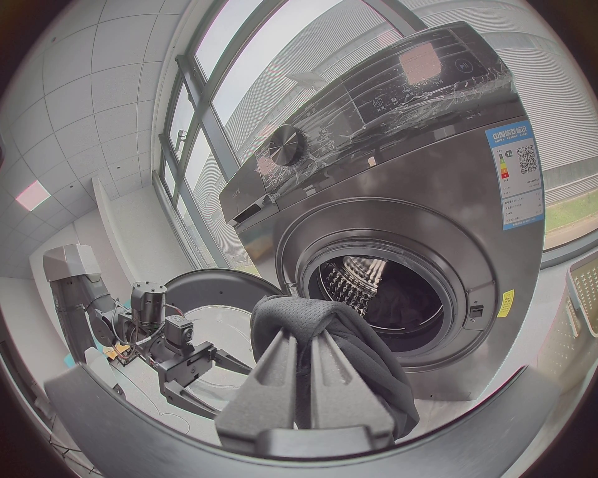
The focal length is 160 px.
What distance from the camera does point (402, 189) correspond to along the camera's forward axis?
0.164m

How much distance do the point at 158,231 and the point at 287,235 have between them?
12.920ft

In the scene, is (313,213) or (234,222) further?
(234,222)

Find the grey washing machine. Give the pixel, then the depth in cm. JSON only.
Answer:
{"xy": [398, 186], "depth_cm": 16.6}

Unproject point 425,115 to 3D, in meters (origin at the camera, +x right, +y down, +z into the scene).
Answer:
(0.124, -0.121, 0.109)

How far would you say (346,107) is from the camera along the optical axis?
0.153 metres

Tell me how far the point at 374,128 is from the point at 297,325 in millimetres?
194

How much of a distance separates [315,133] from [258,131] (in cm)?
111.1

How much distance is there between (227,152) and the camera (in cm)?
123.7

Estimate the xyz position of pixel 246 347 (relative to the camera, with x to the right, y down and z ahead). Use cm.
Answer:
(-12.1, 24.5, 31.1)

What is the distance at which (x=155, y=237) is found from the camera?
8.994 feet

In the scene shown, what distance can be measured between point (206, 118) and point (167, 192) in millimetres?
2809

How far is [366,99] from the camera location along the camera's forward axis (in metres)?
0.136

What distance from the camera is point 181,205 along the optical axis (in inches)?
108.12

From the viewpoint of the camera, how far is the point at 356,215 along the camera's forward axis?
221mm

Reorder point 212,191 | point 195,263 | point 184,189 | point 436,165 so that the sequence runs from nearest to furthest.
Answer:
1. point 436,165
2. point 212,191
3. point 184,189
4. point 195,263

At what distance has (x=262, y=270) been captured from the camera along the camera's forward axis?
455 mm

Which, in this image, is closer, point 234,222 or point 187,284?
point 187,284
